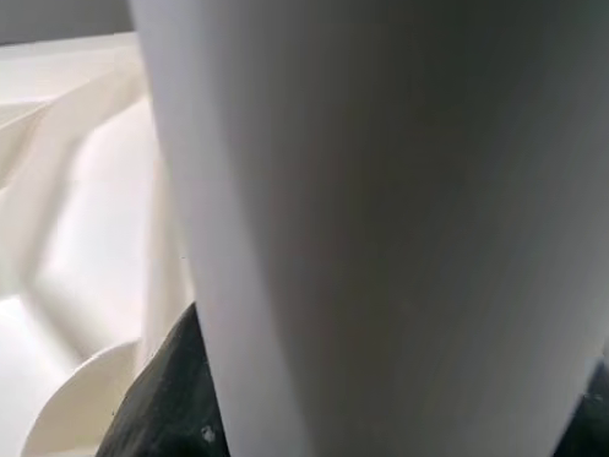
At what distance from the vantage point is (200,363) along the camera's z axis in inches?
2.53

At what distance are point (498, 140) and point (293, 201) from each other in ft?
0.066

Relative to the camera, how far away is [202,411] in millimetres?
59

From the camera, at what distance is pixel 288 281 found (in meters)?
0.054

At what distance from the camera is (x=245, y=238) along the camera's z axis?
5.4 cm

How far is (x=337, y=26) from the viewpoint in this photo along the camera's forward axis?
0.141 ft

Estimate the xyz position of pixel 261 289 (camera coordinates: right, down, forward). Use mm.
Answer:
(-5, 7, 55)

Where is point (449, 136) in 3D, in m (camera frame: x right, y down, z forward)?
(0.013, -0.008, 0.044)

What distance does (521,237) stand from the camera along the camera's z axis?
49 mm

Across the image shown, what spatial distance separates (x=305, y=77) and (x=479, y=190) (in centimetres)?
1.9

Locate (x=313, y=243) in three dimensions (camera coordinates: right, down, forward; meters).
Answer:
(0.001, 0.001, 0.051)

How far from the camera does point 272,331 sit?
0.184ft

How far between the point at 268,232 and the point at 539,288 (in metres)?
0.029

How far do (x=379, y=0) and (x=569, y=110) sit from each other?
0.020m

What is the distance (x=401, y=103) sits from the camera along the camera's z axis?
43 millimetres

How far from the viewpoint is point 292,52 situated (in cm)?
4.5
